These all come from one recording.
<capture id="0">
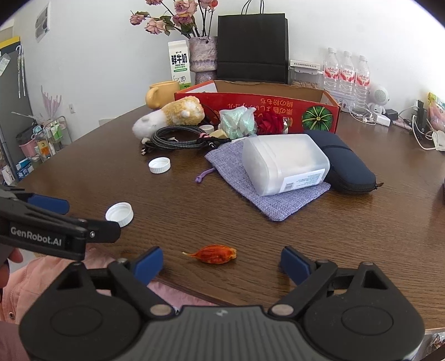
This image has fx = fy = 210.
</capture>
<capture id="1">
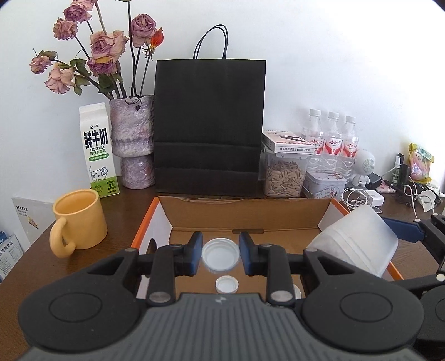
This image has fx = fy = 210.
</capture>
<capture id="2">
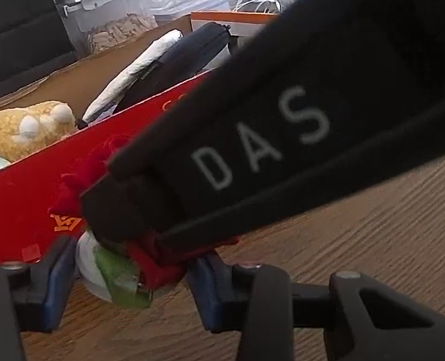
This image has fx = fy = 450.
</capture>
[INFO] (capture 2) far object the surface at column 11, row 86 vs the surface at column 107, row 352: the surface at column 11, row 86
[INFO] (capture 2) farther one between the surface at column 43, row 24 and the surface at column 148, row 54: the surface at column 43, row 24
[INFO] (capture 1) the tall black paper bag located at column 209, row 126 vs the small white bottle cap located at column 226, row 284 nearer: the small white bottle cap
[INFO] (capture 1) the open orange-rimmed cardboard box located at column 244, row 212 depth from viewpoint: 359 millimetres
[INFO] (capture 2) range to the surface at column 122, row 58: 476 millimetres
